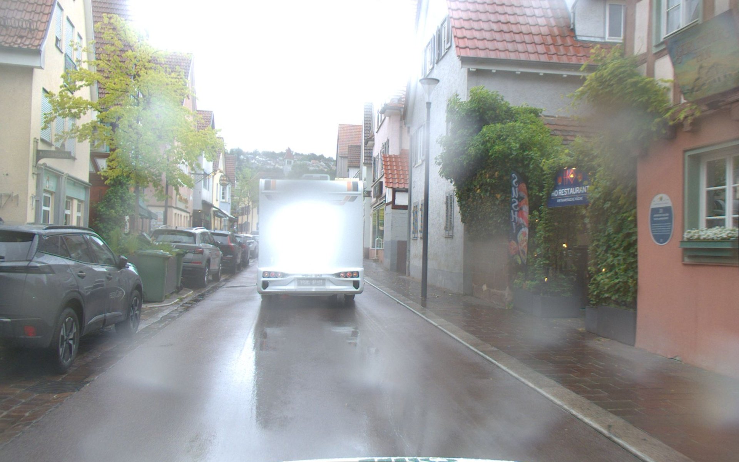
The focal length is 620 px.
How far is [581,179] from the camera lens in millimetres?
10432

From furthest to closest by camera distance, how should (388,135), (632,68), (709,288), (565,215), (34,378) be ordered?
(388,135)
(565,215)
(632,68)
(709,288)
(34,378)

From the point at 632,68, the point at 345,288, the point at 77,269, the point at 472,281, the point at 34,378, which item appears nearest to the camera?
the point at 34,378

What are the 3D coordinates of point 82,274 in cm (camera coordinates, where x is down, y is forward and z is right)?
(48, 657, -310)

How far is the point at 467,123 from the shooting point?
45.3ft

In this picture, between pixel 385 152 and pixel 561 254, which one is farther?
pixel 385 152

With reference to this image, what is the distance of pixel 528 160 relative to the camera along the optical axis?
488 inches

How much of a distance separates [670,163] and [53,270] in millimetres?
7332

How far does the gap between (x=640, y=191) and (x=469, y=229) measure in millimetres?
6926

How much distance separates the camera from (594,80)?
893 centimetres

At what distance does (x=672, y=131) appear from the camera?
25.5 feet

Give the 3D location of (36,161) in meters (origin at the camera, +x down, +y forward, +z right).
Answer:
(-1.74, 17.20, -9.37)

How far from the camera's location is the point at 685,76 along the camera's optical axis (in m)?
7.10

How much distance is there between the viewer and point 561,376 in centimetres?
1158

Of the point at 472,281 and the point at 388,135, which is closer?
the point at 472,281

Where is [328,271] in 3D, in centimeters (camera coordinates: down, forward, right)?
(86, 1284, -98)

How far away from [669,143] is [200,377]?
6.39m

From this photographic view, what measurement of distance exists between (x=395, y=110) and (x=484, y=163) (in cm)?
1780

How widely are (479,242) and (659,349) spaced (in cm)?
717

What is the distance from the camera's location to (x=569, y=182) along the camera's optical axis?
1089 cm

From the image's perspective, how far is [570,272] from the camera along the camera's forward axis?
11770 mm

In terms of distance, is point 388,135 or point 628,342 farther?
point 388,135

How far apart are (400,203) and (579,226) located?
16.7 metres
